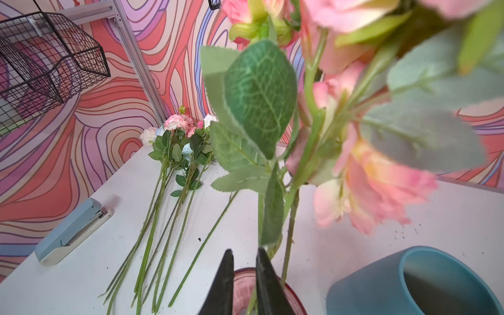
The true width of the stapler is 6.4 centimeters.
